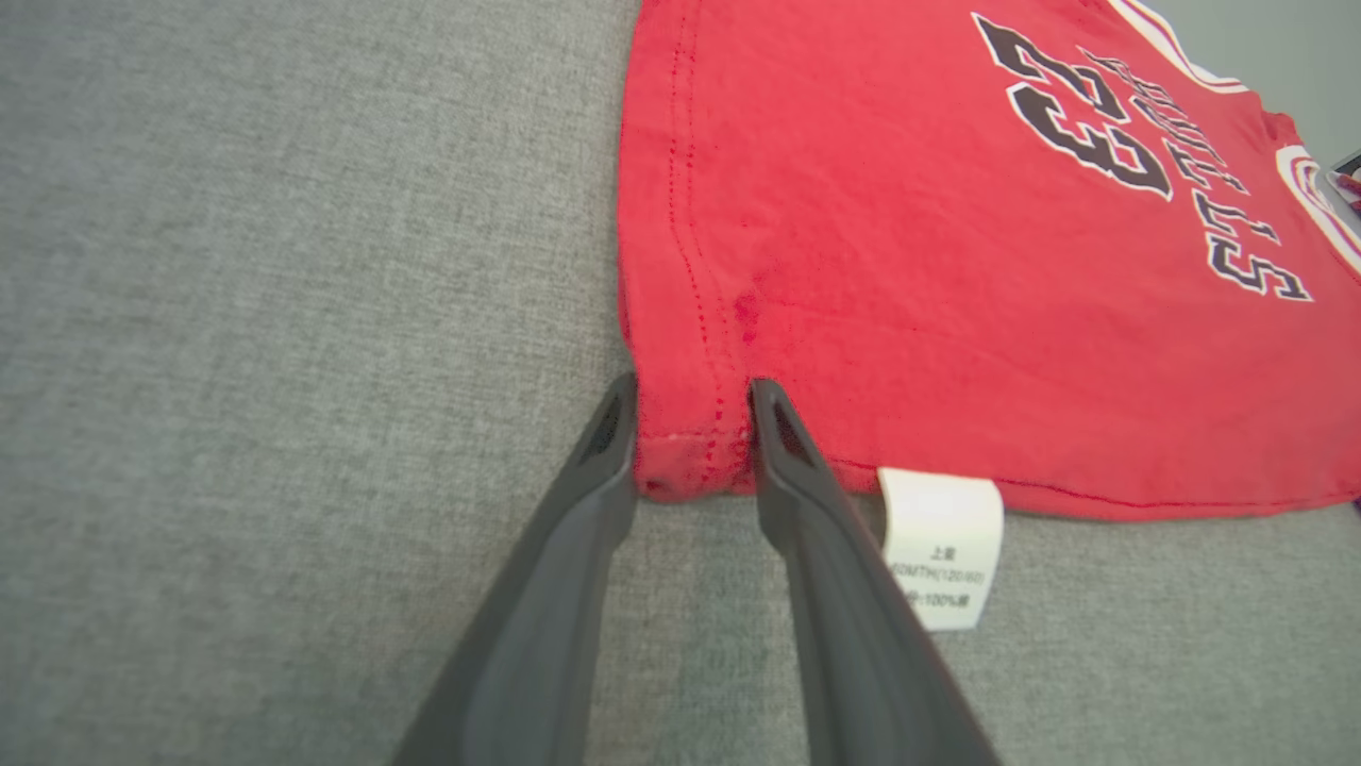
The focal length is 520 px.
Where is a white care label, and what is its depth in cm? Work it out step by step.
Pixel: (942, 540)
Edge pixels: (940, 475), (940, 630)
Size in pixels = 630 - 475 = 155 px
Real size ≈ 3.0 cm
Depth = focal length · real size / size in pixels = 520 · 3.0 / 155 = 10.1 cm
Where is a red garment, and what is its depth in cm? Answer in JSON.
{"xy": [975, 225], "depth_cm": 14.5}
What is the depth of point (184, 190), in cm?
8.9
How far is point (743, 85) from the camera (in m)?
0.141
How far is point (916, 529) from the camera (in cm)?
9.5
